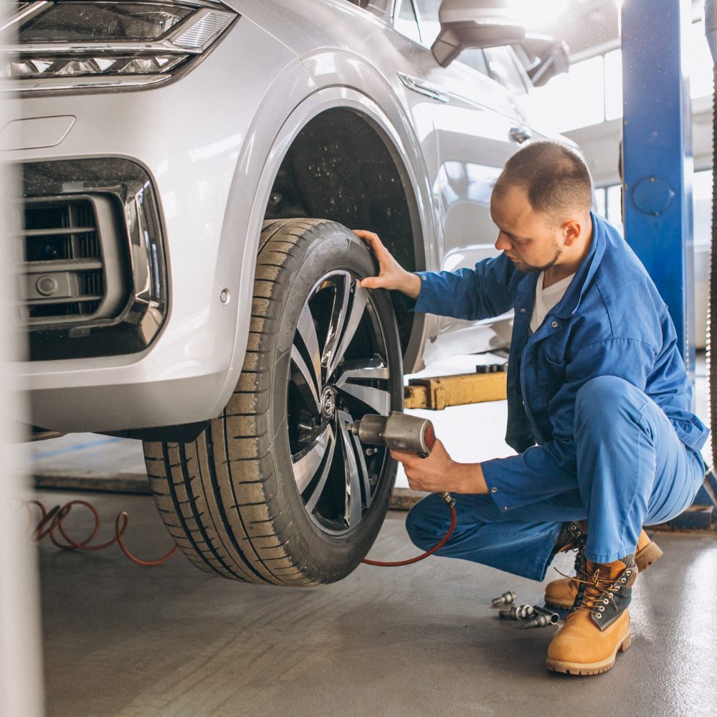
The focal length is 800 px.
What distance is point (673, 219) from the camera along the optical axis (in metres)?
2.19

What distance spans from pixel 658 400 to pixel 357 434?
64 cm

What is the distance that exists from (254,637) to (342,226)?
33.5 inches

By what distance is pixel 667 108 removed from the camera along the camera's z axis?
7.03 feet

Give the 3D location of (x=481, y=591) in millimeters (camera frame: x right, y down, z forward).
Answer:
(283, 535, 1832)

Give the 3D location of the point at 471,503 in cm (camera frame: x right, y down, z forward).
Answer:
(25, 32, 174)

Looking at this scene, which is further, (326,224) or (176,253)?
(326,224)

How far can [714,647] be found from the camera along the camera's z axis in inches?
58.2

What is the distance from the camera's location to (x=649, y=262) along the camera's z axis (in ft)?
7.32

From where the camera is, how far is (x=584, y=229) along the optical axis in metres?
1.65

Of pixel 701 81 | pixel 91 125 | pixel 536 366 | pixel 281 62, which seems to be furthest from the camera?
pixel 701 81

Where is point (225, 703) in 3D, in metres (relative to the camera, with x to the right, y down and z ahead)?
(-0.22, 0.56, 1.31)

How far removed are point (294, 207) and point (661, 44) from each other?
1.09m

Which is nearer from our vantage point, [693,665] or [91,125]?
[91,125]

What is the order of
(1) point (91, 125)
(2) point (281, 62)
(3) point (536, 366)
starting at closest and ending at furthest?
(1) point (91, 125) < (2) point (281, 62) < (3) point (536, 366)

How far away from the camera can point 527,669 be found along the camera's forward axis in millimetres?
1436

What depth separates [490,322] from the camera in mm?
2721

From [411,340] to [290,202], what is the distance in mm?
471

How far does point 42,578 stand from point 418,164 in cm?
141

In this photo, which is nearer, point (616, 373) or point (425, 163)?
point (616, 373)

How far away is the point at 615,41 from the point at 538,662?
9587 millimetres

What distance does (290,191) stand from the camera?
1.94 m

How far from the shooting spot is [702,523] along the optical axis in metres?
2.23
